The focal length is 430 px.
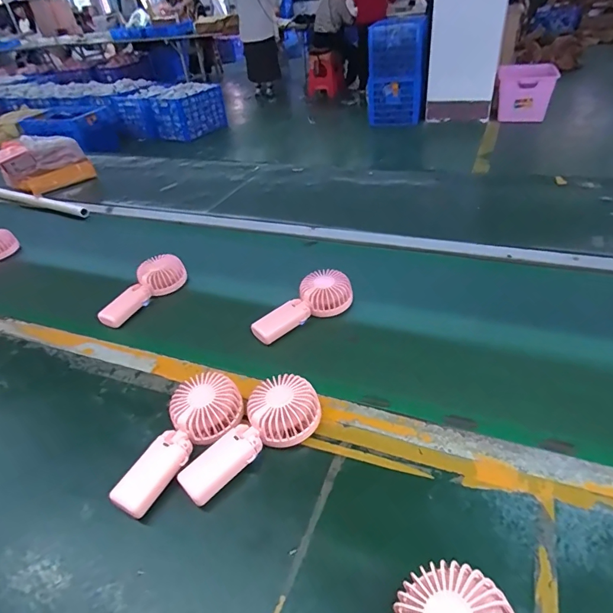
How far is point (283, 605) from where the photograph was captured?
0.386 m

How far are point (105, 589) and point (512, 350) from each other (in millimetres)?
549

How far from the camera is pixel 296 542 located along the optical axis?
1.398 ft

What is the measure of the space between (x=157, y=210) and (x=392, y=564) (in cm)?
98.1

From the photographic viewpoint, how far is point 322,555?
415 millimetres

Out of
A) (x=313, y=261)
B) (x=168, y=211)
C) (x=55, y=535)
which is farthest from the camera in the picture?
(x=168, y=211)

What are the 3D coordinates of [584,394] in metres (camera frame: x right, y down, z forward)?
(0.335, 0.106, 0.515)

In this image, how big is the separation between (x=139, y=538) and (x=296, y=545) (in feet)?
0.538

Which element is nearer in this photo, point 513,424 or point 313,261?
point 513,424

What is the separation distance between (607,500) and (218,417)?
425 millimetres

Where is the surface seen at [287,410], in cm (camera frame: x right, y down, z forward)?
(-2.3, 12.3, 50.5)

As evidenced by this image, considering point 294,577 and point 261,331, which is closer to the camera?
point 294,577

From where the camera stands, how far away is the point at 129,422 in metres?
0.560

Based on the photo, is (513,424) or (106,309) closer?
(513,424)

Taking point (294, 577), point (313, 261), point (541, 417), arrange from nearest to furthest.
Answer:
point (294, 577) < point (541, 417) < point (313, 261)

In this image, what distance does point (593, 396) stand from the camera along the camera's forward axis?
1.674 ft

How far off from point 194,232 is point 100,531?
654 mm

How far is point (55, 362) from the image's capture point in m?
0.665

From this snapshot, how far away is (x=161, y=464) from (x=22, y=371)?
32.4cm

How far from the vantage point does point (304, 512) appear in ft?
1.472

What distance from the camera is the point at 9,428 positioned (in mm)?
565

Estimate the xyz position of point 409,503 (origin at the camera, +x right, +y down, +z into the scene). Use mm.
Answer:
(107, 205, 444)

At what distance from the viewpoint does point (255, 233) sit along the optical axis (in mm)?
947
